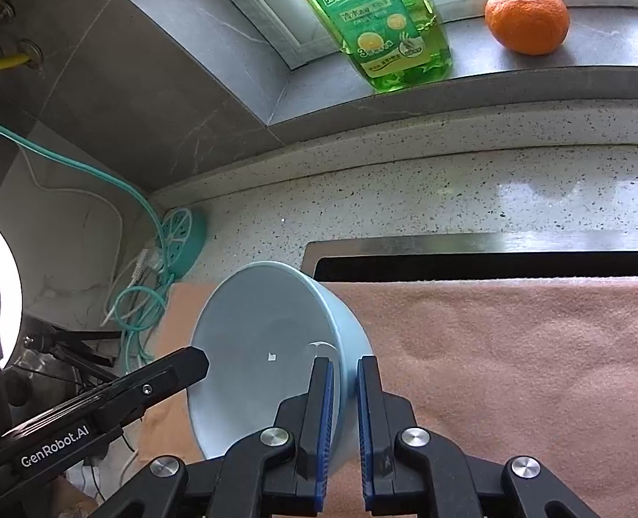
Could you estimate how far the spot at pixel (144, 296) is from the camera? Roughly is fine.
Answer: 21 in
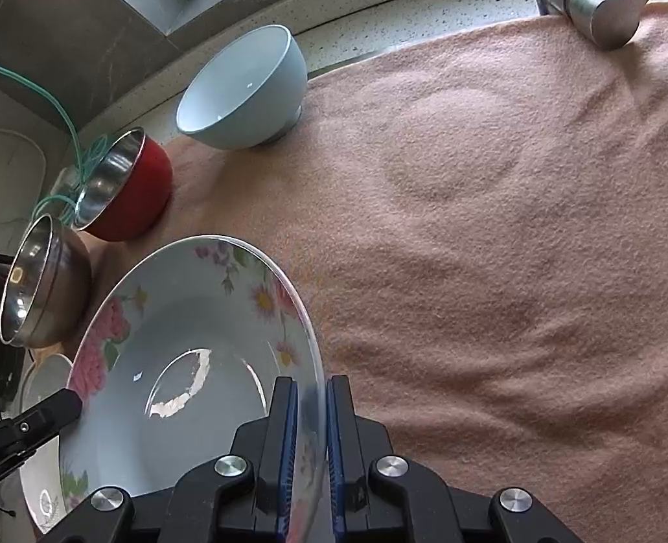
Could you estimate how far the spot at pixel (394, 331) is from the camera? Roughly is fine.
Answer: 7 in
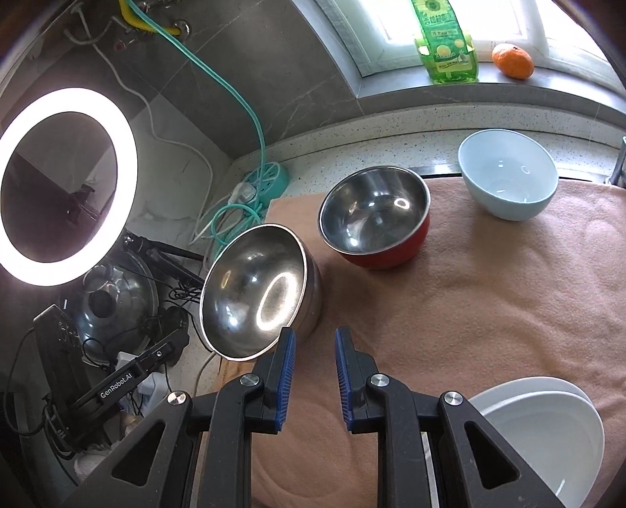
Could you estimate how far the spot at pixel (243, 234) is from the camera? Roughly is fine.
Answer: 11 in
